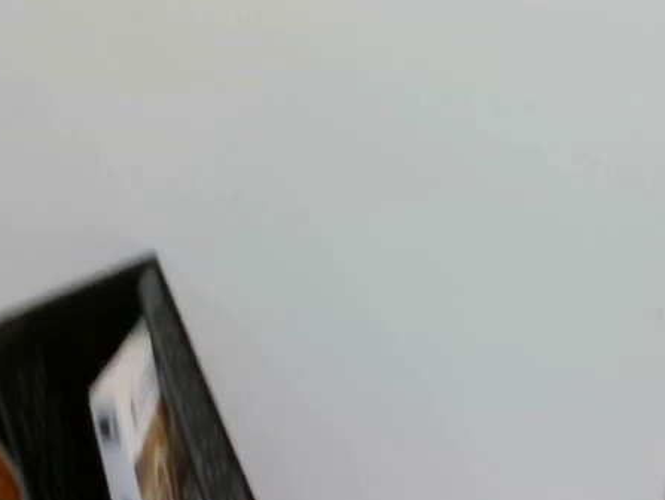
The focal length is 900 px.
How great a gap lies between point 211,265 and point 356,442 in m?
0.133

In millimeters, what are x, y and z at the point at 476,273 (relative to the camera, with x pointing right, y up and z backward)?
(81, -13, -504)

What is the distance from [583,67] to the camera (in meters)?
0.486

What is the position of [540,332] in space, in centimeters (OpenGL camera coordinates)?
(12.1, -4.8, -51.8)

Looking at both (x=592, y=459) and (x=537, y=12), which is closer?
(x=537, y=12)

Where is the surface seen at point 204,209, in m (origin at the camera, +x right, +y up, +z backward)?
(-0.067, 0.021, -0.478)

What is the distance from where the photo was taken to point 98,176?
46.7cm

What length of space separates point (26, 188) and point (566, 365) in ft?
1.026

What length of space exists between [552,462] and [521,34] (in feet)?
0.824

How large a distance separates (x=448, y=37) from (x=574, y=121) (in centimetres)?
8.5

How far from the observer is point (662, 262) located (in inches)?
20.38

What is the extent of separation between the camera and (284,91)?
46.9 cm

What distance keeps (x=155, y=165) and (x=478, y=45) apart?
180 mm

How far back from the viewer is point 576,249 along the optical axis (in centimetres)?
50.9

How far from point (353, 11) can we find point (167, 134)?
11.4 cm

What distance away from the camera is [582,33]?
1.581 ft

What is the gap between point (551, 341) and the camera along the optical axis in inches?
20.48

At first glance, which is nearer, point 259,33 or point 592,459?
point 259,33

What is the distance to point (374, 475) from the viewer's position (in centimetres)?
52.4

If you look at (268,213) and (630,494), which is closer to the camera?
(268,213)

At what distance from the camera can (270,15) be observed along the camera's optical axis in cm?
46.0
